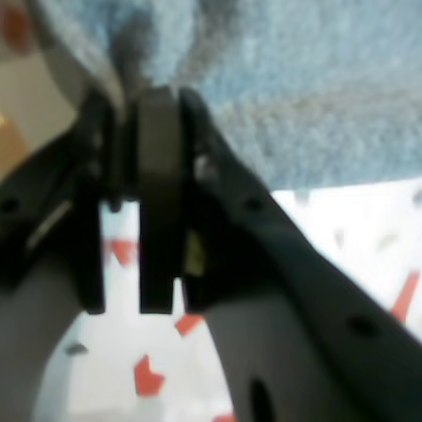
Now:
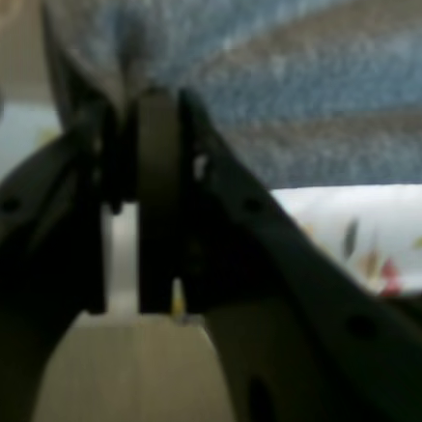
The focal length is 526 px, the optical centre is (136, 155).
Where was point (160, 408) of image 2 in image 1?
out of view
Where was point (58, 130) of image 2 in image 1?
out of view
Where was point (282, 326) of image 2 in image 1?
on the gripper
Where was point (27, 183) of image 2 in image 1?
on the gripper
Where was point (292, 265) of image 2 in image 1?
on the gripper
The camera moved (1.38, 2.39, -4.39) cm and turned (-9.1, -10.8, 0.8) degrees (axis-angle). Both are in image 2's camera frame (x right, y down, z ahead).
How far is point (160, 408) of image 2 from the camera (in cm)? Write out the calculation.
In image 1: out of view, so can't triangulate
Depth by eye ~ 128.4 cm
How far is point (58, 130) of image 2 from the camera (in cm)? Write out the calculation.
In image 1: out of view, so can't triangulate
Depth by eye ~ 17.2 cm
